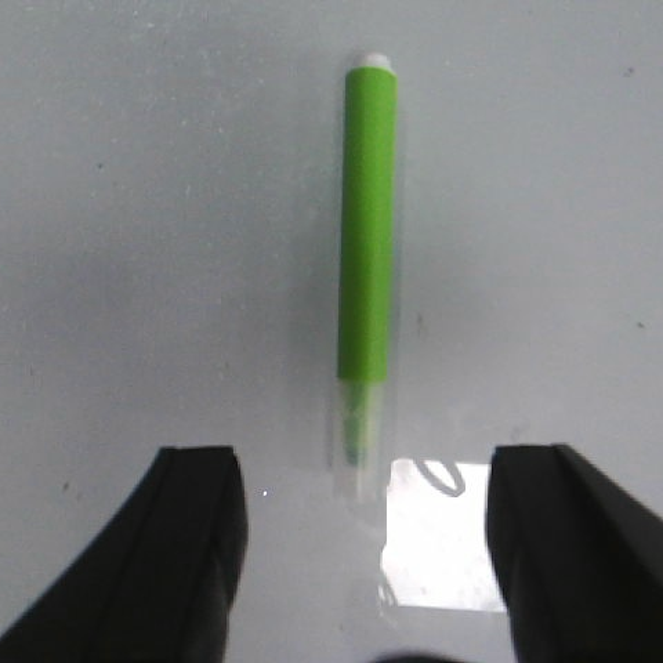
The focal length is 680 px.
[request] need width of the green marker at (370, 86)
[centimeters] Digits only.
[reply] 1.6
